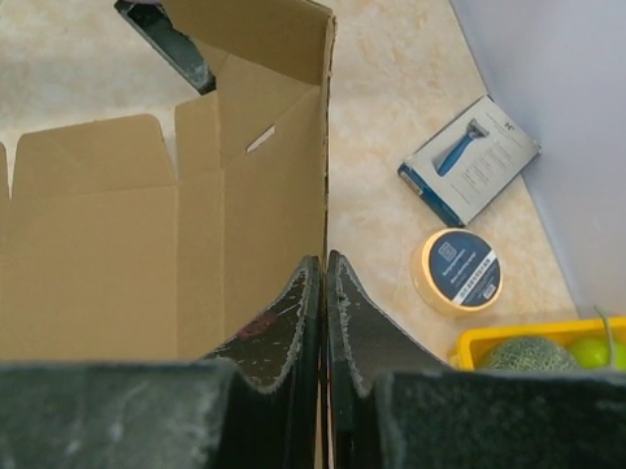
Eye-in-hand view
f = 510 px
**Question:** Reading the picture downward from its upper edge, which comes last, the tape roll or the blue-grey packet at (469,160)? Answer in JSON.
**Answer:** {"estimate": "the tape roll"}

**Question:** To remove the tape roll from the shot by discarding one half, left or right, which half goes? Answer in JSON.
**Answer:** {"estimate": "right"}

